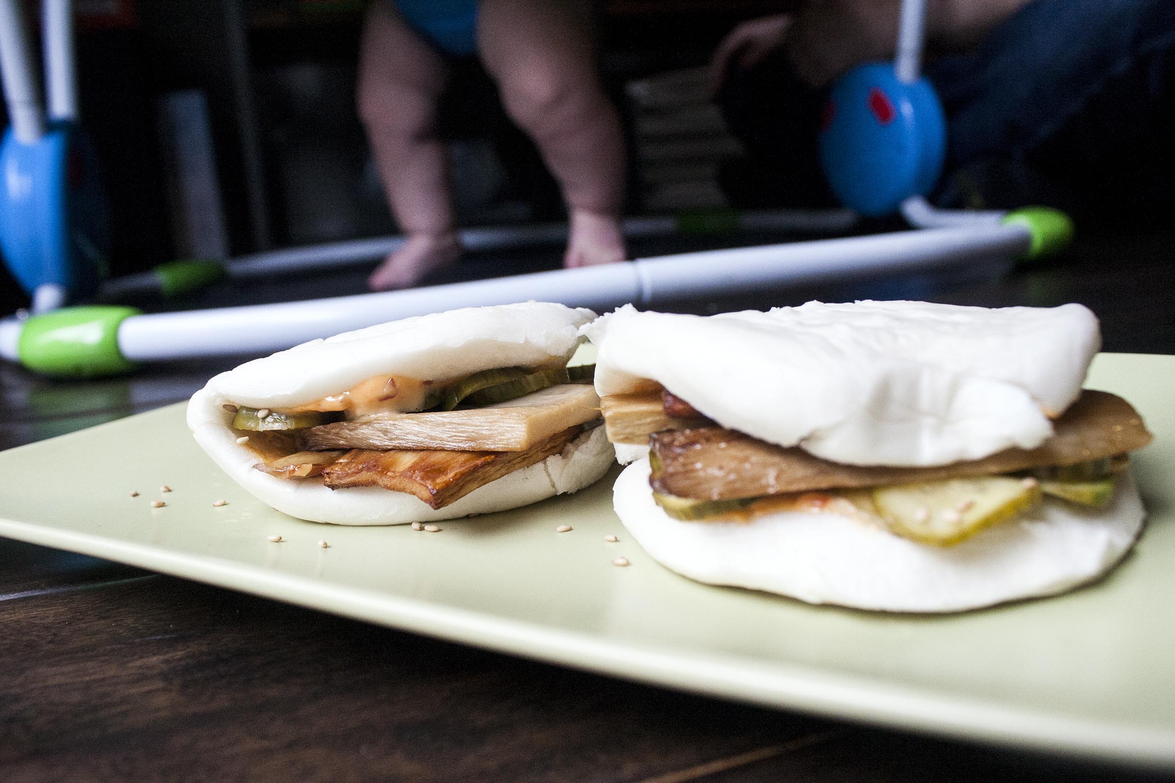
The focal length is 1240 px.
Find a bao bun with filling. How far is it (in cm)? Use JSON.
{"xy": [871, 424], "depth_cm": 22.6}
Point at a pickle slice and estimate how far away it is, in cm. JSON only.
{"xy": [953, 506], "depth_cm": 22.6}
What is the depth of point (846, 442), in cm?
22.5
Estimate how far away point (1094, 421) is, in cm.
23.7
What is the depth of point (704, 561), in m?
0.240
